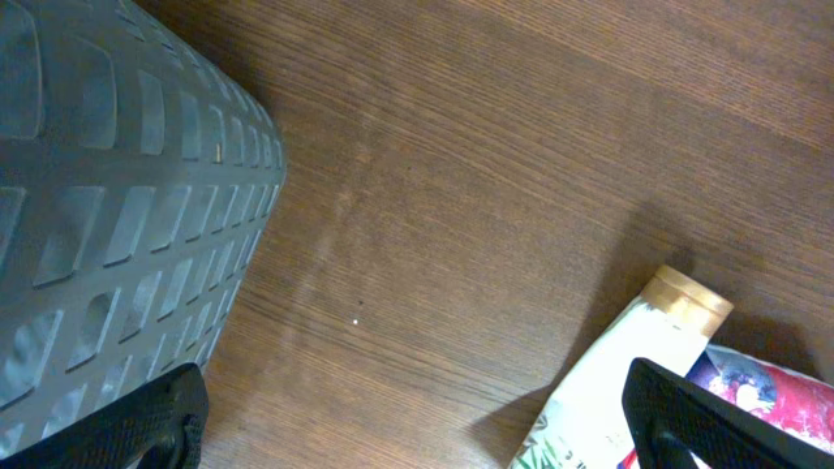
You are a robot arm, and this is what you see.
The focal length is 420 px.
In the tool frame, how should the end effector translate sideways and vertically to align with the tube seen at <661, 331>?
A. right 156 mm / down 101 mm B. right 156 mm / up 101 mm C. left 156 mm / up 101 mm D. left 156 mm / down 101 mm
A
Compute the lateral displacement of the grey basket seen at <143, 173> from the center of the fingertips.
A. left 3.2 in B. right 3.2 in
A
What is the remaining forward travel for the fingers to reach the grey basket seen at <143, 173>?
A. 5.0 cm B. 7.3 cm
A
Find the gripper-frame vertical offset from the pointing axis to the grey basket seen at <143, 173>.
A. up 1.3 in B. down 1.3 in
A
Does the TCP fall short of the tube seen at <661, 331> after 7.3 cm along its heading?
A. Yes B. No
A
